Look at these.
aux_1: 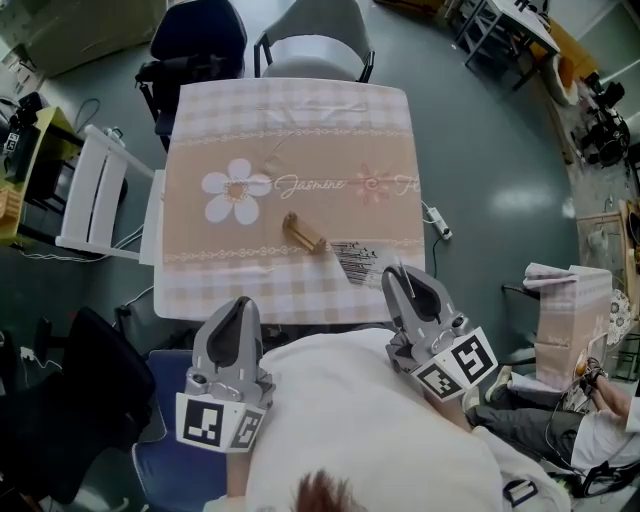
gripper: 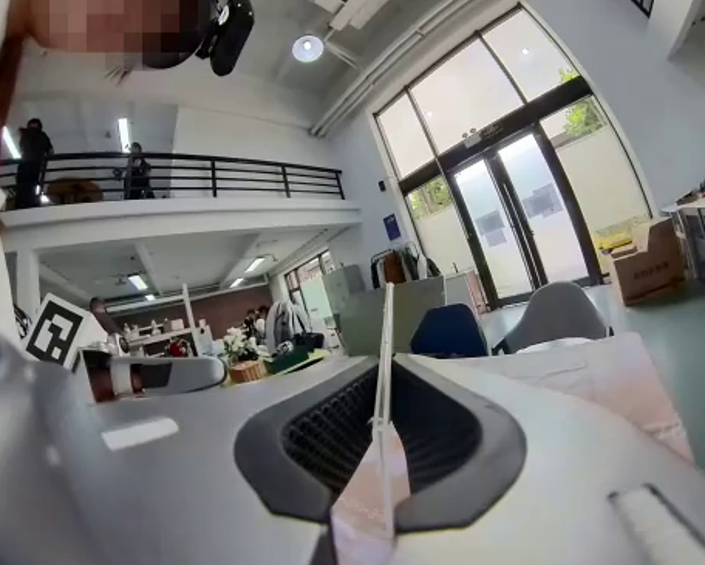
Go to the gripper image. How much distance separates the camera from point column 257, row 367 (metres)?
1.33 m
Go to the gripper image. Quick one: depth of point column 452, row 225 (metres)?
3.63 m
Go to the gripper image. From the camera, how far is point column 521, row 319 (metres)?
0.98 m
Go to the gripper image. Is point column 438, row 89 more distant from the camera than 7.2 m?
No
